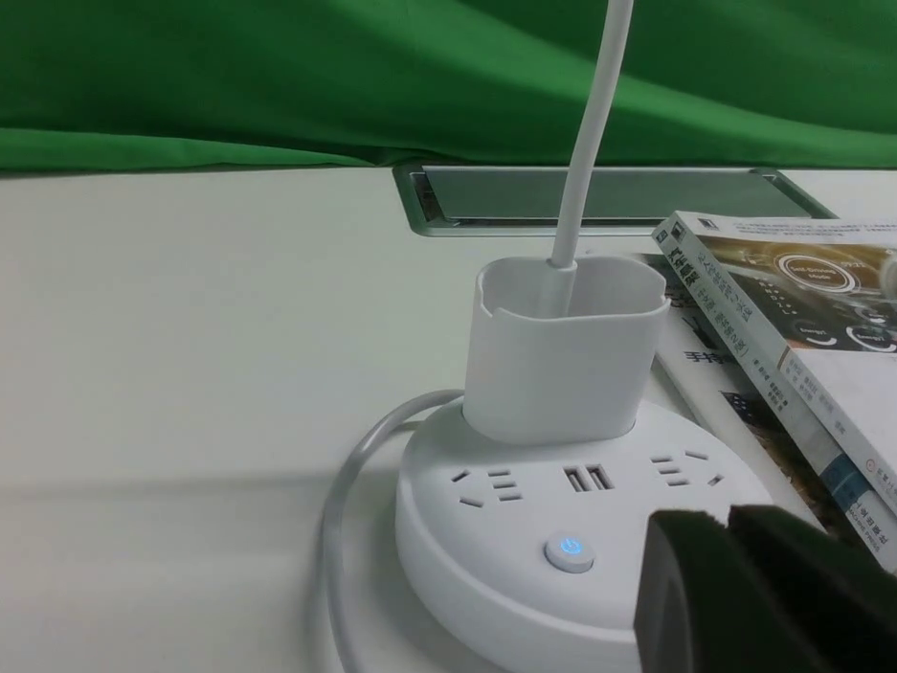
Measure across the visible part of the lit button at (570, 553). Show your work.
Physical span ~ 1.6 cm
Endpoints: (543, 548), (594, 558)
Span in the image = sqrt((594 - 543)**2 + (558 - 548)**2) = 52 px
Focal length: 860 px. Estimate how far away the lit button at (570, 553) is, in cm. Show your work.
Depth = focal length * physical span / span in the image = 860 * 1.6 / 52 = 26.5 cm
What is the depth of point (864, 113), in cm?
66.7
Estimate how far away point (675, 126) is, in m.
0.636
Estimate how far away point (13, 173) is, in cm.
58.1
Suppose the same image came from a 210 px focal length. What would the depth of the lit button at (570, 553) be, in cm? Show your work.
Depth = focal length * physical span / span in the image = 210 * 1.6 / 52 = 6.5 cm
